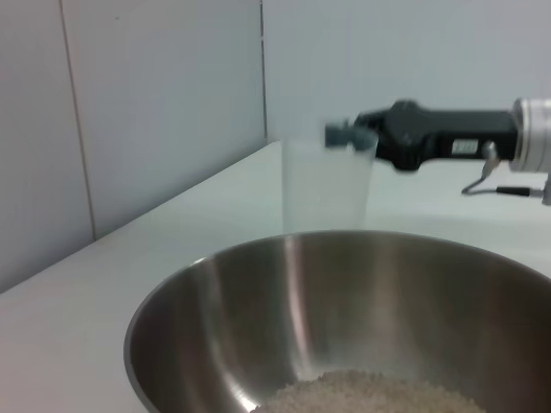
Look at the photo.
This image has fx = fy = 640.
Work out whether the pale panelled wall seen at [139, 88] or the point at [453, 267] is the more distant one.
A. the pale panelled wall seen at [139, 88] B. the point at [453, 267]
A
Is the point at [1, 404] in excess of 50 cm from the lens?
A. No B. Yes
A
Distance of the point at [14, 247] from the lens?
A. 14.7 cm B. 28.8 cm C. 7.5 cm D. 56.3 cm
D
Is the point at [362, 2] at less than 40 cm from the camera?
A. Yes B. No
B
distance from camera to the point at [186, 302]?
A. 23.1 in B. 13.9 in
B
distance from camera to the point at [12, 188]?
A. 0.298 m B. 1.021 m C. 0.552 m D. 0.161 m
C
